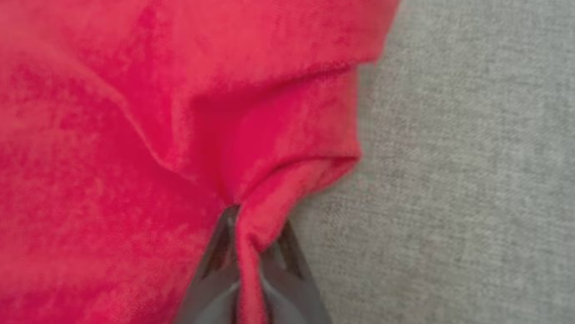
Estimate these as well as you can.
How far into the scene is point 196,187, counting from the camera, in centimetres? 10.3 cm or so.
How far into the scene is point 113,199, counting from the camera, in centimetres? 10.0 cm or so.
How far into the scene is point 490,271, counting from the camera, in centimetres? 9.4 cm or so.
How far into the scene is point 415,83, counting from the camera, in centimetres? 12.1 cm or so.
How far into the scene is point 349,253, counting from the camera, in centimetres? 10.0 cm or so.
